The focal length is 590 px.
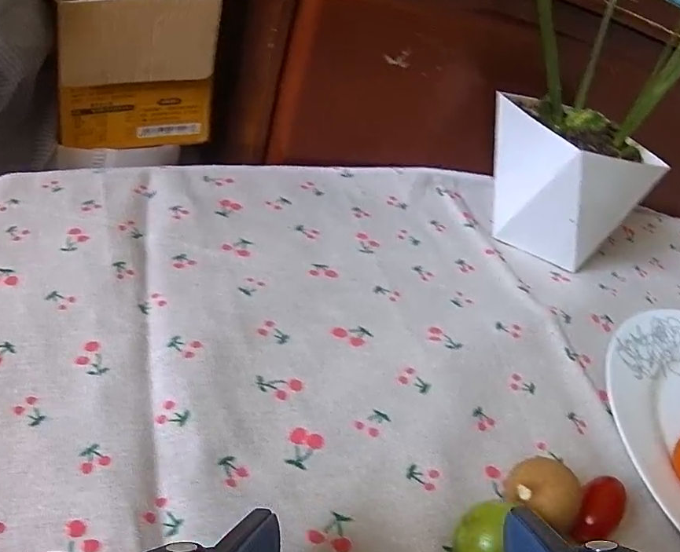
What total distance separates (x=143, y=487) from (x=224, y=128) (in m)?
0.346

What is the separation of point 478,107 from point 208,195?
0.184m

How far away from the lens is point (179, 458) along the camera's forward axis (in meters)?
0.186

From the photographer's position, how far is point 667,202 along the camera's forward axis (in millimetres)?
468

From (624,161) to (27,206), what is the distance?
32.4 centimetres

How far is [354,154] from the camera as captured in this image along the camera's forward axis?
0.379 meters

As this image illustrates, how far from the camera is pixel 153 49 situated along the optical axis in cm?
41.3

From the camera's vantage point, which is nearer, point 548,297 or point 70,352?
point 70,352

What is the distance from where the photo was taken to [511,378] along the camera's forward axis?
0.257 metres

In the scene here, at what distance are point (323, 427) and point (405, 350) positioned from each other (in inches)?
2.33

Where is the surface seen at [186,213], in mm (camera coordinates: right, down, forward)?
(-80, -34, 300)

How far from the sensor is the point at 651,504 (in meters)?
0.212

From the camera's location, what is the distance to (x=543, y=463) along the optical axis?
192mm

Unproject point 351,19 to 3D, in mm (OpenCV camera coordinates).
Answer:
(4, -150, 318)

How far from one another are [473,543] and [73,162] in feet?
1.438

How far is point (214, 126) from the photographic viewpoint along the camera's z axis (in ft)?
1.637

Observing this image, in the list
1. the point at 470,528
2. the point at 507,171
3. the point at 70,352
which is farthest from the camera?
the point at 507,171

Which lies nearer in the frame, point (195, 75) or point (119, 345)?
point (119, 345)

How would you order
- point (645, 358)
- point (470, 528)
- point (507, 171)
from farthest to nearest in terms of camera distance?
point (507, 171)
point (645, 358)
point (470, 528)

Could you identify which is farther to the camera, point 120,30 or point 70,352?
point 120,30

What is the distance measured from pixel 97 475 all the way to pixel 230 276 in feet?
0.388

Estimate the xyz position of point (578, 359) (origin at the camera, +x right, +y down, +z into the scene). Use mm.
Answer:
(120, 40, 277)

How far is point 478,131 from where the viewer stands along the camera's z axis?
38.7 centimetres
